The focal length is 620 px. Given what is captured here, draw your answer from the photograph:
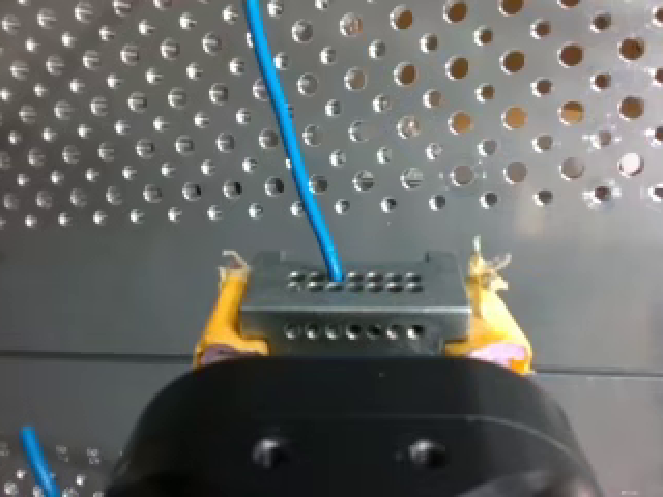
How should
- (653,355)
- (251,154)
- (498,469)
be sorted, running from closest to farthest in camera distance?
(498,469), (653,355), (251,154)

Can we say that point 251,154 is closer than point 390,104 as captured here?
No

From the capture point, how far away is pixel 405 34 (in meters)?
0.237

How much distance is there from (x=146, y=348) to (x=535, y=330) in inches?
7.20

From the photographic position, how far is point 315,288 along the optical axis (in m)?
0.120

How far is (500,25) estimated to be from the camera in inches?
8.90

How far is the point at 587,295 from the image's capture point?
23.6 centimetres

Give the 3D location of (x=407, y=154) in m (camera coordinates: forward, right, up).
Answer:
(0.246, 0.030, 0.038)

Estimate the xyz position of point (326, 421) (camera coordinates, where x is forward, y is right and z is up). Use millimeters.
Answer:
(76, -1, -21)

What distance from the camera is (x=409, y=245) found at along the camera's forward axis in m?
0.254

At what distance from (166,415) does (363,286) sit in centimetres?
5.0

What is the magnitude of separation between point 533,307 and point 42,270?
9.24 inches

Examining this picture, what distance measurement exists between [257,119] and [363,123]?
0.046 meters

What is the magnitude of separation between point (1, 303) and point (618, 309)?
0.295 meters

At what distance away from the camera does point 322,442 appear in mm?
73

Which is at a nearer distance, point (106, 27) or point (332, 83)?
point (332, 83)

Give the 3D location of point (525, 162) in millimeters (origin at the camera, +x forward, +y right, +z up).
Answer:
(233, 73, 33)

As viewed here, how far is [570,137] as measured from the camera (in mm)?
227

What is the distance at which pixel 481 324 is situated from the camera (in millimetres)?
115

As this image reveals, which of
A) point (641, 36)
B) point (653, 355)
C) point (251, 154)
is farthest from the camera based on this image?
point (251, 154)

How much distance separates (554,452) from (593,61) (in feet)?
0.606

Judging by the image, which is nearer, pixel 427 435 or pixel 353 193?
pixel 427 435

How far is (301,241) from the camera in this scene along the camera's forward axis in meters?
0.268
